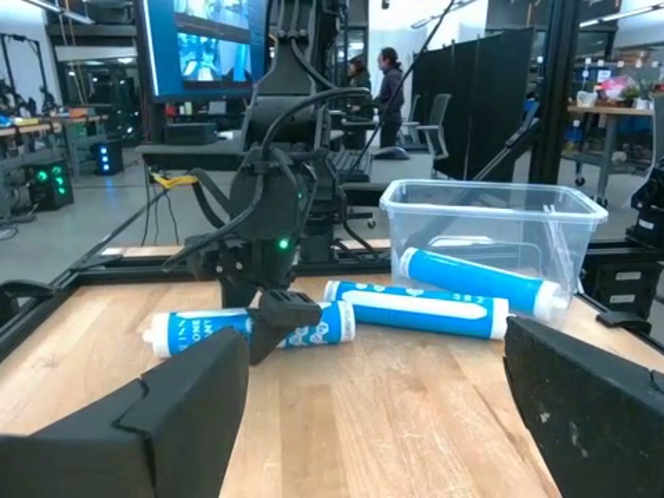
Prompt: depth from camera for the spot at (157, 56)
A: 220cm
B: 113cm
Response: B

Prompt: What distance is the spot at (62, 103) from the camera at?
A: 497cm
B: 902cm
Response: A

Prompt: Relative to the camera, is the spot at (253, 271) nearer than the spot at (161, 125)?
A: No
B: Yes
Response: B

